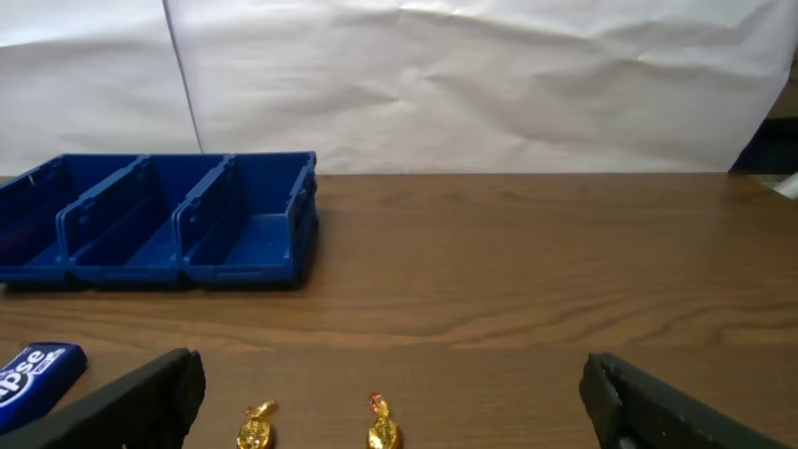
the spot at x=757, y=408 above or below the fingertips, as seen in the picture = below
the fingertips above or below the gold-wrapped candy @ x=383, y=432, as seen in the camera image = above
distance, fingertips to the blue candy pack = 11.9 inches
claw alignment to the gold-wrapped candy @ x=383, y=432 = left: 0.4 inches, then down: 6.0 inches
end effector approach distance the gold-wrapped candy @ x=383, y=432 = 3.4 inches
